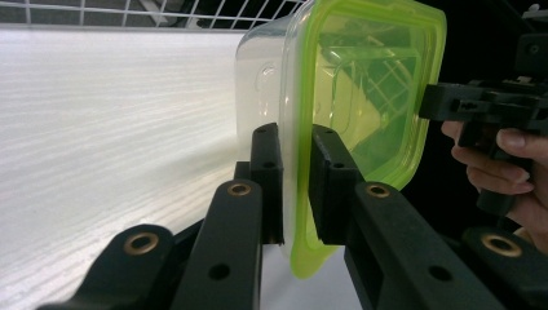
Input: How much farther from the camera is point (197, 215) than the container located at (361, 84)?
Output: ~163 millimetres
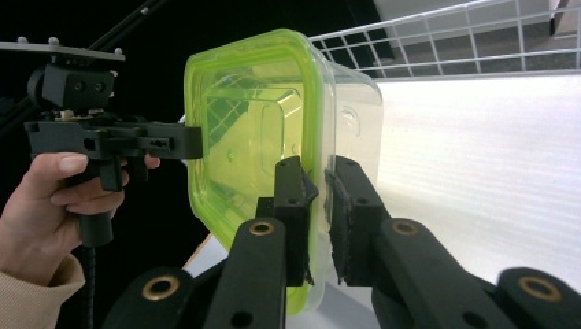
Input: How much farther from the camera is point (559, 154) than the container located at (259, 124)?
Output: ~134 millimetres
